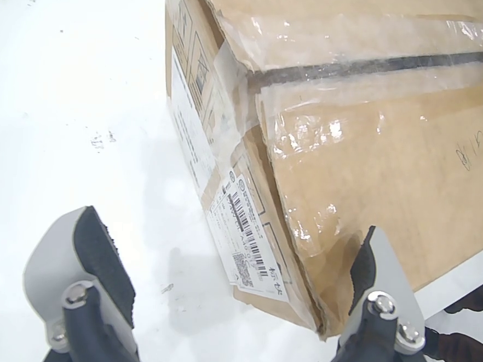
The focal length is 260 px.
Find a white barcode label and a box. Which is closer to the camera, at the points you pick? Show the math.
White barcode label: pixel (243, 246), depth ≈ 18.6 cm
Box: pixel (345, 87), depth ≈ 13.6 cm
Depths: 13.6 < 18.6
Closer to the camera: box
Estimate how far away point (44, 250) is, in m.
0.089
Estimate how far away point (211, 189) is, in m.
0.218
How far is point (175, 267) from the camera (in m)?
0.266
